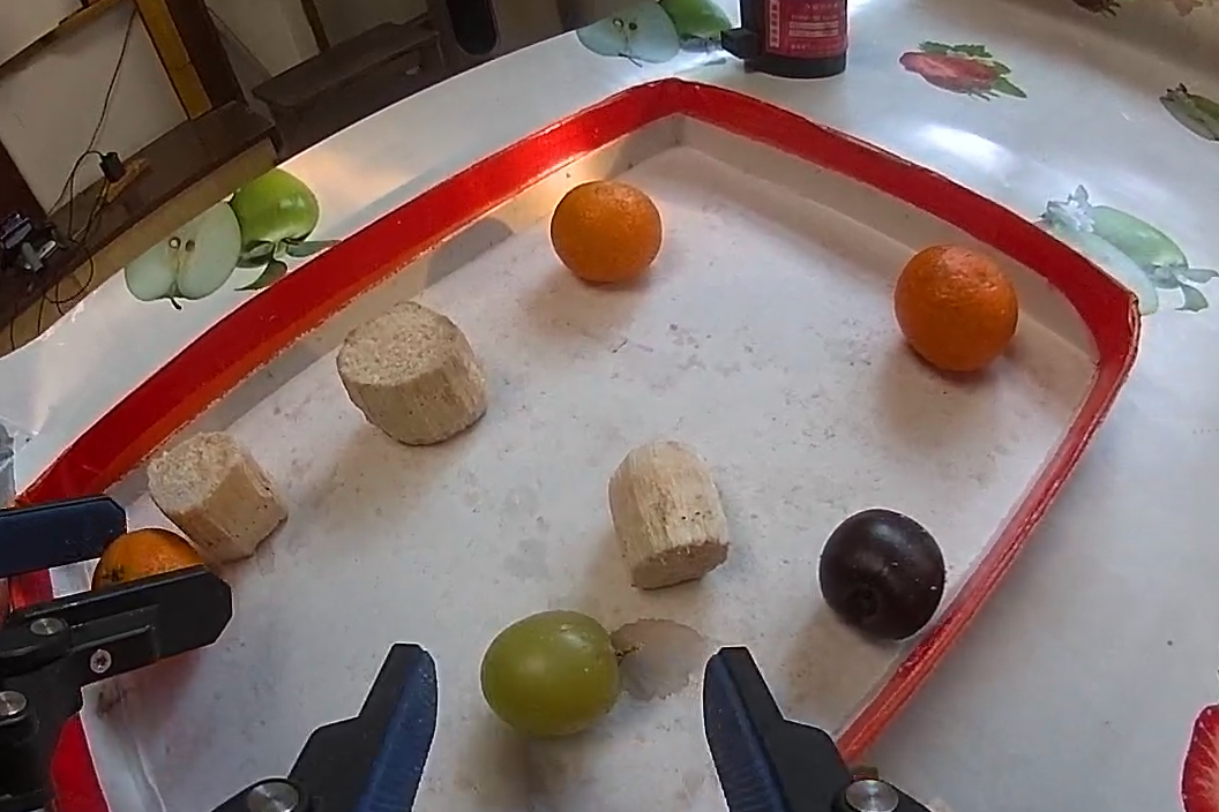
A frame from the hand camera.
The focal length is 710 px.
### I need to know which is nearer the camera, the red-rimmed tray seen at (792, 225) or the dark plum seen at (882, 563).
dark plum

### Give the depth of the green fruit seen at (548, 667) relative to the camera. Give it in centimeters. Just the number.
13.3

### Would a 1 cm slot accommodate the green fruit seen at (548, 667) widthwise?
No

